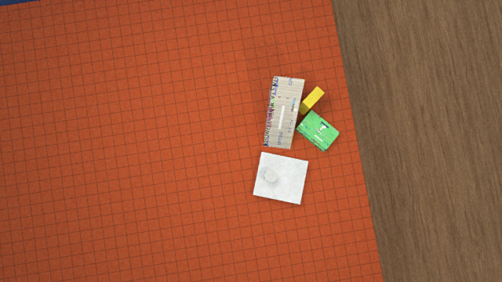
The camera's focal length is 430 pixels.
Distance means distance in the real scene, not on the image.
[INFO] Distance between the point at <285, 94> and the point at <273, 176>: 0.203 metres
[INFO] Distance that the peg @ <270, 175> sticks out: 0.031 metres
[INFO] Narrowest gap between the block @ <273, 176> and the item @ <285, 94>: 0.017 metres
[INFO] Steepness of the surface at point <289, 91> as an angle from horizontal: 49°
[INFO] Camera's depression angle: 85°
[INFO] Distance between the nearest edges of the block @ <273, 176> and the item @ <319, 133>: 0.045 metres
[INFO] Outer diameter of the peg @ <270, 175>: 0.032 metres
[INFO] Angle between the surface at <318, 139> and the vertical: 89°
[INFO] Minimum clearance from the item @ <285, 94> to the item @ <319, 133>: 0.007 metres
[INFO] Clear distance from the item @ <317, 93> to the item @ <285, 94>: 0.006 metres
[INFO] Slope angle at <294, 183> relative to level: 0°
